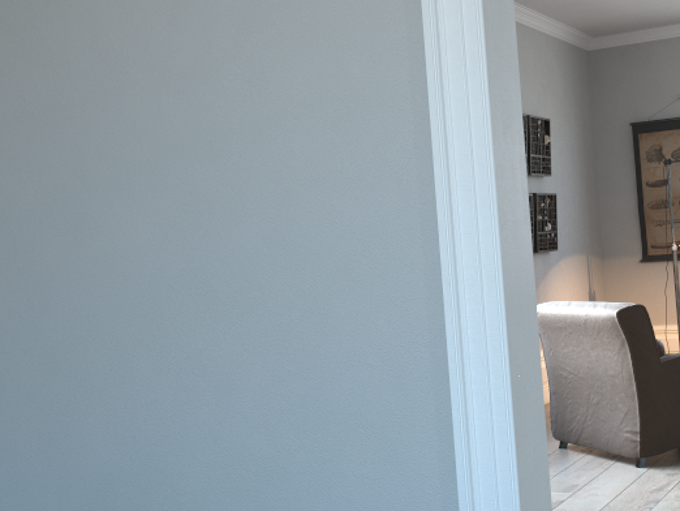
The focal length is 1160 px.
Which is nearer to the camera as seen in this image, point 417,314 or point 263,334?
point 417,314

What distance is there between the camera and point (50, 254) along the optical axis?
324 centimetres

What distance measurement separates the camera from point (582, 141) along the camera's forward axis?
950 centimetres

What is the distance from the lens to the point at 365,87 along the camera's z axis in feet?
9.09

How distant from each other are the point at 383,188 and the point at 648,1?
6.19m

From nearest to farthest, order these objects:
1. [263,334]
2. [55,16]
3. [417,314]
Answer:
1. [417,314]
2. [263,334]
3. [55,16]

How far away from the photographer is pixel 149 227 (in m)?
3.08

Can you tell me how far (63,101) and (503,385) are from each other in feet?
4.80

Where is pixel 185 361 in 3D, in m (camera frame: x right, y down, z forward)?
(-0.41, 0.28, 3.04)

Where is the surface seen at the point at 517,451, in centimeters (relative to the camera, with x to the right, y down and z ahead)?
(40, 44, 264)

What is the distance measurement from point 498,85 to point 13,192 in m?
1.46

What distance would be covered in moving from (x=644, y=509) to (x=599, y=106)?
17.9 ft

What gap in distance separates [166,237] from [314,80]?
60cm

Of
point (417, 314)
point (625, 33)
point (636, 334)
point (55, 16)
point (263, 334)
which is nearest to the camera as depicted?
point (417, 314)

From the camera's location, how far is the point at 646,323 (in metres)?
5.74

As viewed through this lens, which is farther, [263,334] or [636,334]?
[636,334]

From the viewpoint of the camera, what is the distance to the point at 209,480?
3020mm

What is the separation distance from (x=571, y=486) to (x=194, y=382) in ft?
9.43

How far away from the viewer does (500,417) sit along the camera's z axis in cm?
264

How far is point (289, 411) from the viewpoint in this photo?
9.51 ft

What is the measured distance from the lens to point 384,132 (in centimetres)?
275

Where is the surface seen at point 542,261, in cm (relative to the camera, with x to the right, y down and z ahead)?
(143, 4, 837)
